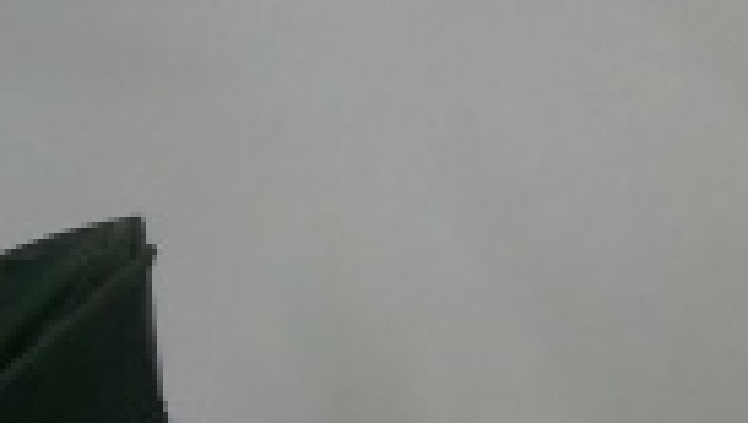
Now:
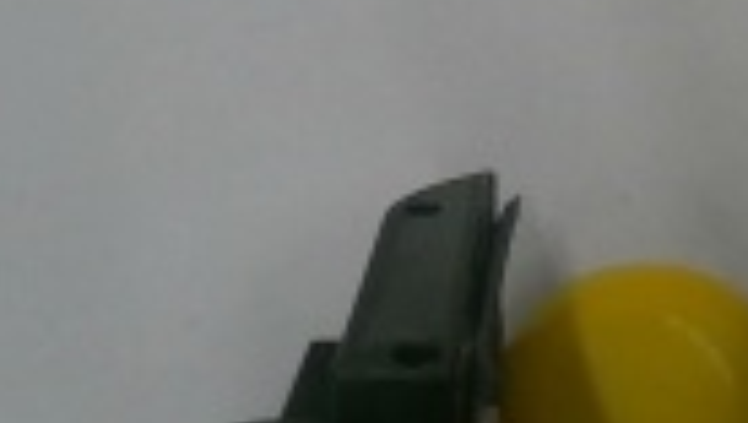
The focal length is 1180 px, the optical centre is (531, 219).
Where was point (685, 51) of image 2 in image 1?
out of view
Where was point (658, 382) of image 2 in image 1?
out of view
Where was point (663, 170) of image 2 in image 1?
out of view
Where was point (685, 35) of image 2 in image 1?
out of view
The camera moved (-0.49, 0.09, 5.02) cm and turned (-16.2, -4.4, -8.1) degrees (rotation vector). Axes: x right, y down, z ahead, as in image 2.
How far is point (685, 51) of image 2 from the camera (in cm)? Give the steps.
Match in image 1: out of view, so can't triangulate
Estimated depth ≈ 12.5 cm
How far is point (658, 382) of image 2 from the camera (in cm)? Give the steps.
Match in image 1: out of view, so can't triangulate
Estimated depth ≈ 8.9 cm
